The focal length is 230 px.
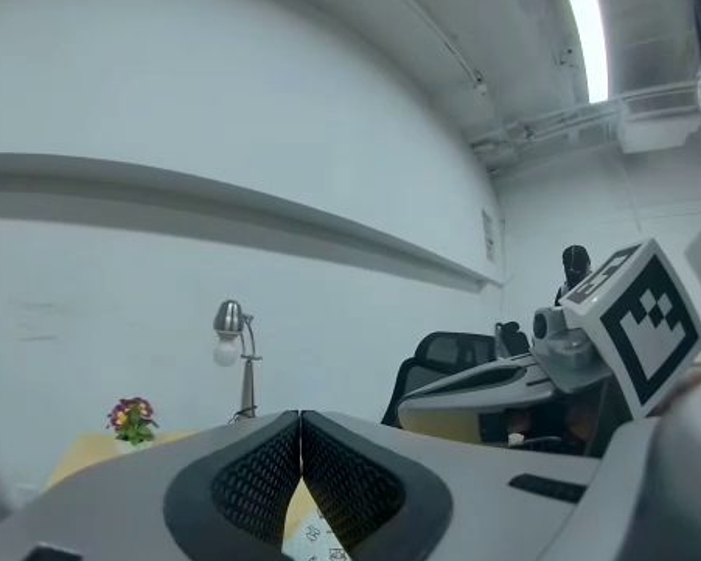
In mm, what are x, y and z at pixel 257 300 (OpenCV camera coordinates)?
(-352, 76, 836)

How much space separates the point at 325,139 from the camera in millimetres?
961

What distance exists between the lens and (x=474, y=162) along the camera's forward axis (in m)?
2.475

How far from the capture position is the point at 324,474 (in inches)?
3.00

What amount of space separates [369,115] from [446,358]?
130.1 cm

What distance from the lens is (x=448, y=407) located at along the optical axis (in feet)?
0.421

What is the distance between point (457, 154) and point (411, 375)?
2.088 meters

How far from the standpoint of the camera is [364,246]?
1.265 metres

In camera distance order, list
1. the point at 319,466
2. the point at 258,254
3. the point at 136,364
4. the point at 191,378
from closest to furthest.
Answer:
the point at 319,466 → the point at 136,364 → the point at 191,378 → the point at 258,254

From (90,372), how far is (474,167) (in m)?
3.352

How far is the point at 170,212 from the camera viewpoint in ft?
2.079

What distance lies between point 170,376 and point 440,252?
1.621m

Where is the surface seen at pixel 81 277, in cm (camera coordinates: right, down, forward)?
(-80.2, -2.5, 42.3)

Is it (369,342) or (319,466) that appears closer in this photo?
(319,466)

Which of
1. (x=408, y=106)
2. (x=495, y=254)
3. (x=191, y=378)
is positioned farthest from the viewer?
(x=495, y=254)

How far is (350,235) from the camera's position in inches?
46.51

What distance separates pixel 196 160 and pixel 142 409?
2.332 ft

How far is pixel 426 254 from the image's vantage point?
5.013ft

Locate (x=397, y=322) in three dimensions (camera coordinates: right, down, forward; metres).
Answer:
(0.284, 0.250, 1.417)

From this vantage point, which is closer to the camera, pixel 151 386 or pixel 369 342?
pixel 151 386

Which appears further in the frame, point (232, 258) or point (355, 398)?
point (355, 398)

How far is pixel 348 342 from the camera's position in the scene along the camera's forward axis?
1.141m

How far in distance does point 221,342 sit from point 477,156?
10.779 ft
